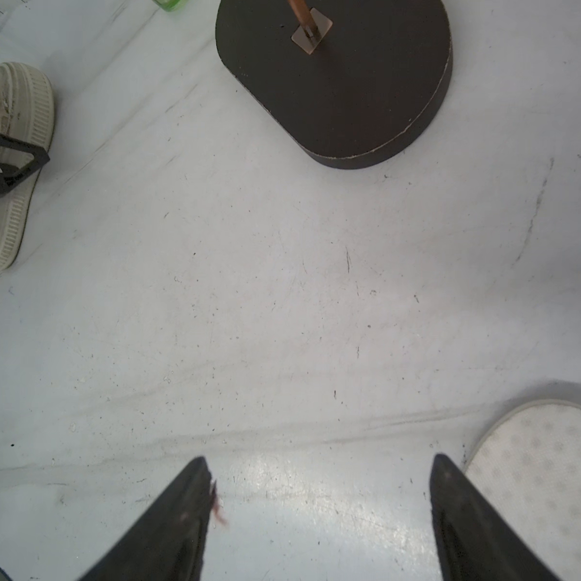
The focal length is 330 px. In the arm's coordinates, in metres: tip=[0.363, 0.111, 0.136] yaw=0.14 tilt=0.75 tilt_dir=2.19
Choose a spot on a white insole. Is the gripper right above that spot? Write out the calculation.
White insole: at (554, 482)
Where the gripper would land: (396, 412)
Error right in the picture ≈ 0.079 m
Error up in the picture ≈ -0.027 m
Picture right, in the arm's axes = (cos(yaw), sin(yaw)) = (cos(0.14), sin(0.14)) = (0.990, 0.140)
Picture up, in the arm's axes = (-sin(yaw), cos(yaw)) = (-0.140, 0.990)
Move = error right × picture right + error up × picture up = 0.079 × (0.990, 0.140) + (-0.027) × (-0.140, 0.990) = (0.082, -0.016) m
Goal = tip + move = (0.363, 0.111) + (0.082, -0.016) = (0.445, 0.095) m
Distance to move = √(0.082² + (-0.016)²) = 0.084 m
Lined up (within 0.02 m)? 0.084 ≥ 0.02, so no
